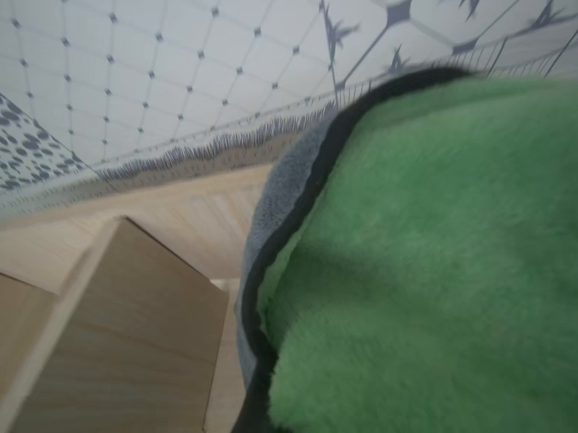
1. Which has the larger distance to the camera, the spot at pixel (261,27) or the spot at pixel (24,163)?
The spot at pixel (24,163)
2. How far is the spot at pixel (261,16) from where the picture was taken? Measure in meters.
About 0.241 meters
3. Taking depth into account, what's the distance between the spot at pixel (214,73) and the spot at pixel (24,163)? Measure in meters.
About 0.380 meters
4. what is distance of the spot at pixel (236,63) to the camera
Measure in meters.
About 0.275 meters
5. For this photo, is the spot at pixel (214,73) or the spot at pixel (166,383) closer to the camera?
The spot at pixel (166,383)
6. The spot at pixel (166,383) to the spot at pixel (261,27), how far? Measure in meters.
About 0.299 meters
